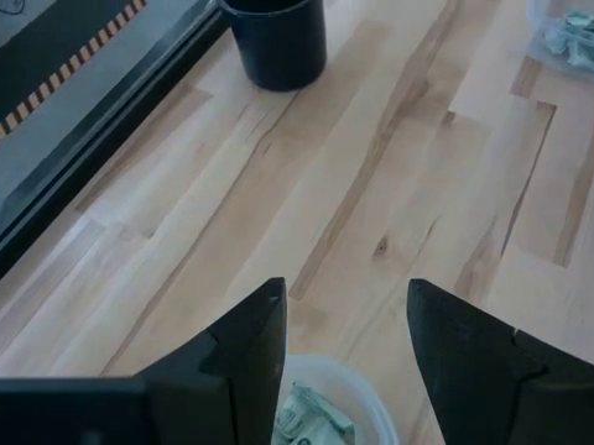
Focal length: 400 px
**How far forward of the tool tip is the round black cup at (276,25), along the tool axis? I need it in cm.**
Approximately 28.3 cm.

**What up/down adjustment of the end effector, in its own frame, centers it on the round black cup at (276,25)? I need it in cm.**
Up 10.1 cm.

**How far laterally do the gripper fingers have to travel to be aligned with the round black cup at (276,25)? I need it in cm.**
Left 4.1 cm.

